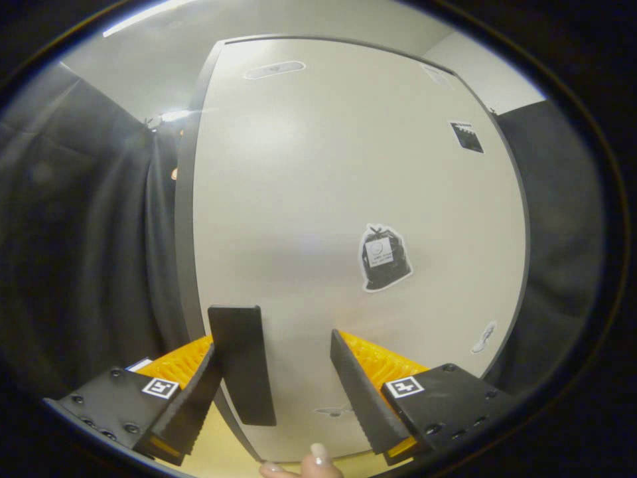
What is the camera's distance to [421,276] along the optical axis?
14.5 cm

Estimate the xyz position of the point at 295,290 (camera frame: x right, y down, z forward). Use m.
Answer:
(-0.014, 0.036, 0.131)

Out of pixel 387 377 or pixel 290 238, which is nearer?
pixel 387 377

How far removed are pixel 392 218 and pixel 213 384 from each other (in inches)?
6.40

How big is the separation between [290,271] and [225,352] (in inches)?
2.80

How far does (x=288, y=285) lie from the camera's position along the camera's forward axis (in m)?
0.130

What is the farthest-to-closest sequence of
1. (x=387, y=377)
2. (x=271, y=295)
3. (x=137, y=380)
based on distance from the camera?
(x=271, y=295) → (x=387, y=377) → (x=137, y=380)

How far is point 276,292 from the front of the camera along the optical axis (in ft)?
0.422

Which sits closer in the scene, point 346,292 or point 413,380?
point 413,380

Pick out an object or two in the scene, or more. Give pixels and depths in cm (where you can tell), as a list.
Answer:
- pale cabinet door (348, 199): 14.1 cm
- dark curtain (77, 253)
- ceiling strip (149, 16)

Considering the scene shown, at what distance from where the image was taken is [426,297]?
0.145m

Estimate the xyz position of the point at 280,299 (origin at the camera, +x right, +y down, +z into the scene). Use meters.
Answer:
(-0.023, 0.043, 0.129)

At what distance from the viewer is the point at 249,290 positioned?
12.6 cm

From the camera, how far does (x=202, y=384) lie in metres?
0.067

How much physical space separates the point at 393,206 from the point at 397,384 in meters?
0.124

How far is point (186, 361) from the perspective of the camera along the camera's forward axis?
80mm

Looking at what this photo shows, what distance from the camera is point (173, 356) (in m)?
0.080

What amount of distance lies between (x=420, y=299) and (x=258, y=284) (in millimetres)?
117
